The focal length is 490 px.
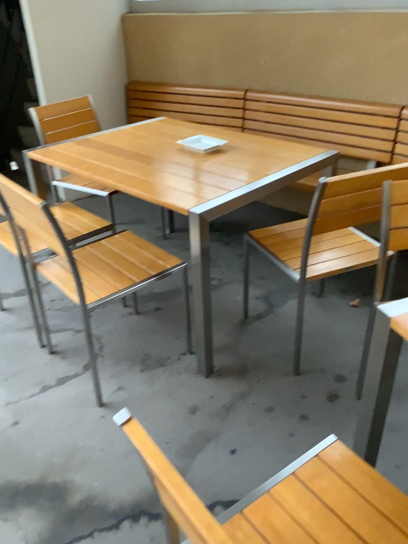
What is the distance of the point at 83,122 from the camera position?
285 cm

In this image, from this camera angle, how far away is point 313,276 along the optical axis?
1854 millimetres

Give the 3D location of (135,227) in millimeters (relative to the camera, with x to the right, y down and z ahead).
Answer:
(-451, -291, 3198)

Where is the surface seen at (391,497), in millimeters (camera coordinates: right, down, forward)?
(385, 464, 1000)

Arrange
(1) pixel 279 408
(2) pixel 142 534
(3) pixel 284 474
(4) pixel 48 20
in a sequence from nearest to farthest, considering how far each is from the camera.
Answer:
1. (3) pixel 284 474
2. (2) pixel 142 534
3. (1) pixel 279 408
4. (4) pixel 48 20

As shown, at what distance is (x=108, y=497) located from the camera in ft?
5.01

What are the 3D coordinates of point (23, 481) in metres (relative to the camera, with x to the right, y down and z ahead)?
(-0.59, 0.68, 1.59)

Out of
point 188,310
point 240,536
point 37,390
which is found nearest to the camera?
point 240,536

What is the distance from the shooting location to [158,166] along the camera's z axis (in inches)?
80.4

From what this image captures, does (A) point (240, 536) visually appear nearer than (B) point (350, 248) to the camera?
Yes

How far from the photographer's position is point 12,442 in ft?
5.66

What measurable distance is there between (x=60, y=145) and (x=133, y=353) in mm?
1124

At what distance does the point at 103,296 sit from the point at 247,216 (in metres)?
1.77

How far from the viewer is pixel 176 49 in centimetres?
352

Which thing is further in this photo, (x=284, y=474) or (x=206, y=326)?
(x=206, y=326)

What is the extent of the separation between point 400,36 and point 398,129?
18.8 inches

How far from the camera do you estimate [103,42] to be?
351 centimetres

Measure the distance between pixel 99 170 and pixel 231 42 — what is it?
173 cm

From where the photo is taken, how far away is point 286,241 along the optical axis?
2.13 metres

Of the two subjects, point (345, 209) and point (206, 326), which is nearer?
point (345, 209)

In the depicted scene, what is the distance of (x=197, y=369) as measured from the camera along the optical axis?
2.01m

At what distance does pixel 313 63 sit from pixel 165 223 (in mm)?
1354

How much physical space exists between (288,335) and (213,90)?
2.01m
